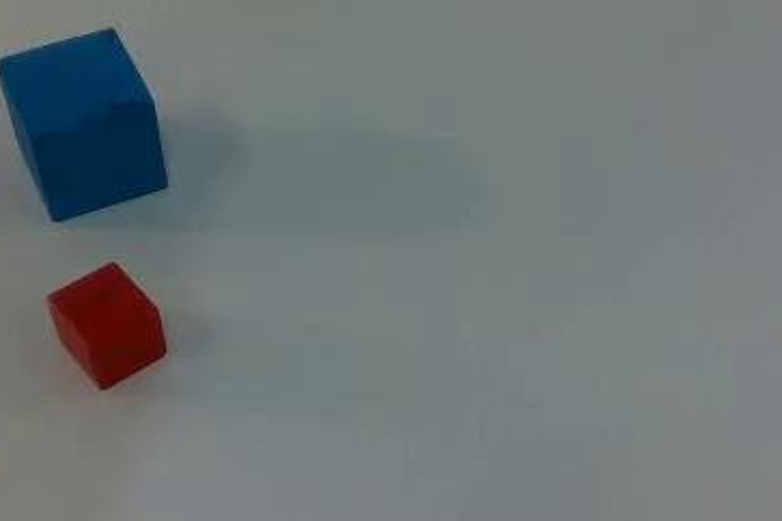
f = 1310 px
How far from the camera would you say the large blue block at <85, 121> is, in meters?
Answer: 0.495
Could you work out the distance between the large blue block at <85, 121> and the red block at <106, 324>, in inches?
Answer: 3.3
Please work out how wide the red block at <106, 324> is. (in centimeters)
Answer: 3.6
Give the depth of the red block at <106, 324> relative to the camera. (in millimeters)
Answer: 460
